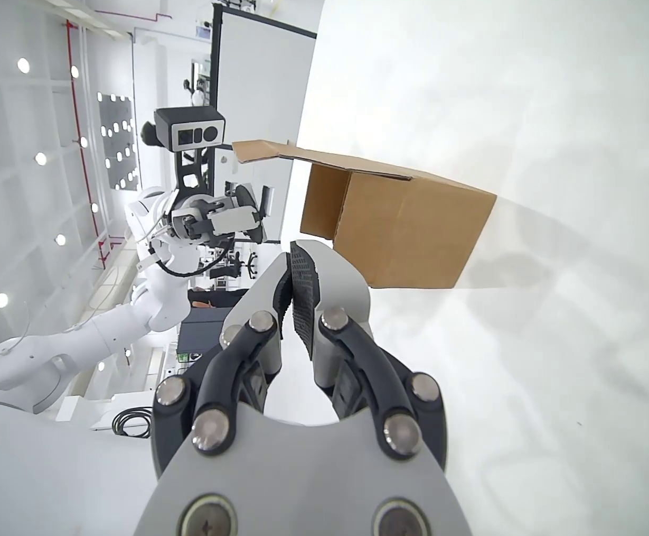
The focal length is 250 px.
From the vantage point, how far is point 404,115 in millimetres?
243

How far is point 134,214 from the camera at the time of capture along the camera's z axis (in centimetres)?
34.1

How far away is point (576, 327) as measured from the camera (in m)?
0.122

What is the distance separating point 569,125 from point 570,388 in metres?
0.132

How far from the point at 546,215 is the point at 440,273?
0.071 meters

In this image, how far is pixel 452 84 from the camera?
0.622 ft

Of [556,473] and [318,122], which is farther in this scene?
[318,122]

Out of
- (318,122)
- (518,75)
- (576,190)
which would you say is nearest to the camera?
(576,190)

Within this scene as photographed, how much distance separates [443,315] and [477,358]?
3.8cm

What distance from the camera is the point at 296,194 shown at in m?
0.609

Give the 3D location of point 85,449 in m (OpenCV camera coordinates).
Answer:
(-0.334, 0.254, 0.319)

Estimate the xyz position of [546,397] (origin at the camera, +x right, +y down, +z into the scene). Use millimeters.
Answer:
(117, 69, 132)

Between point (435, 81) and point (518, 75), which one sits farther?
point (435, 81)

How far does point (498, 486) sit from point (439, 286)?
0.128m

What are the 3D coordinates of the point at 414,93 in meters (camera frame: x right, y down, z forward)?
(0.083, -0.163, 0.229)

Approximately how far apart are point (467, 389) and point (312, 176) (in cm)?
19.6

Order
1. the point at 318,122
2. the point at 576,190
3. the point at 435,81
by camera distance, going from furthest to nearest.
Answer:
the point at 318,122 → the point at 435,81 → the point at 576,190

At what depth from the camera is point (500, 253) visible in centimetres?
15.9

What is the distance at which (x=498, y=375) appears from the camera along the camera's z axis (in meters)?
0.157

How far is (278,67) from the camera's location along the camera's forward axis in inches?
28.62

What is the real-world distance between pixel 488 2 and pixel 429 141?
0.098 m

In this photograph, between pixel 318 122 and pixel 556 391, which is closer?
pixel 556 391

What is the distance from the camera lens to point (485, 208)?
0.166 m
